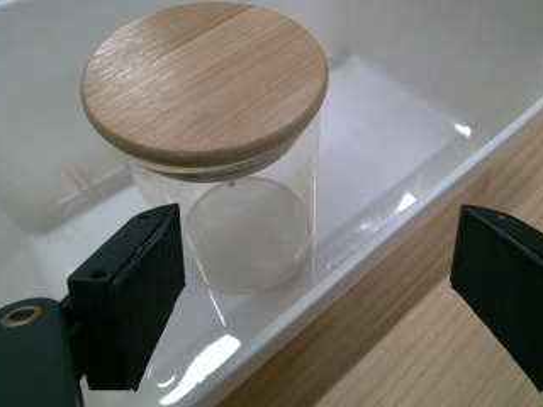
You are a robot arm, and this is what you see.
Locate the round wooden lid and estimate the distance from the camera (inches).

(206, 80), 3.9 in

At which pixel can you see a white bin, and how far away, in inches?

(443, 94), 8.2 in

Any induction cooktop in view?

no

